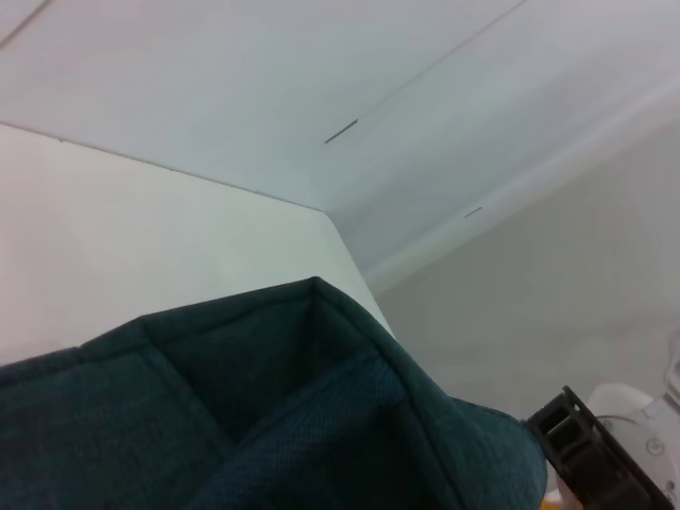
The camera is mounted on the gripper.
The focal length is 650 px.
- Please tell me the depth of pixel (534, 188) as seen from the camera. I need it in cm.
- Roughly 143.3 cm.
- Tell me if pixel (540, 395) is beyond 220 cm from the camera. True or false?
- False.
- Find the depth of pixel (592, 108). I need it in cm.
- Roughly 106.3 cm.
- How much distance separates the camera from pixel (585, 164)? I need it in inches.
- Roughly 56.7 in.
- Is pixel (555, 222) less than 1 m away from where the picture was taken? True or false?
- False.
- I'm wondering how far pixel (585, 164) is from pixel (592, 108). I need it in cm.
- Roughly 40.1 cm.
